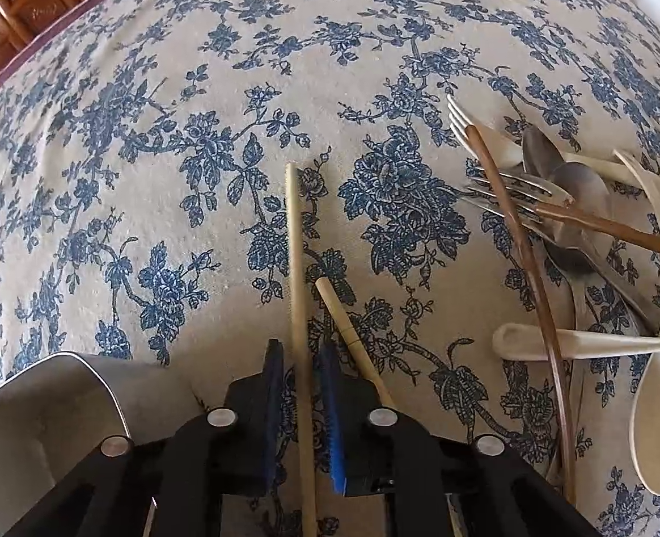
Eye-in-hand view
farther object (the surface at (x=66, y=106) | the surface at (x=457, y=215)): The surface at (x=66, y=106).
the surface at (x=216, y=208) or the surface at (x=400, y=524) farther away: The surface at (x=216, y=208).
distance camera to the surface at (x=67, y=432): 12.7 cm.
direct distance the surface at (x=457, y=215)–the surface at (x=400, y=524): 12.2 cm.
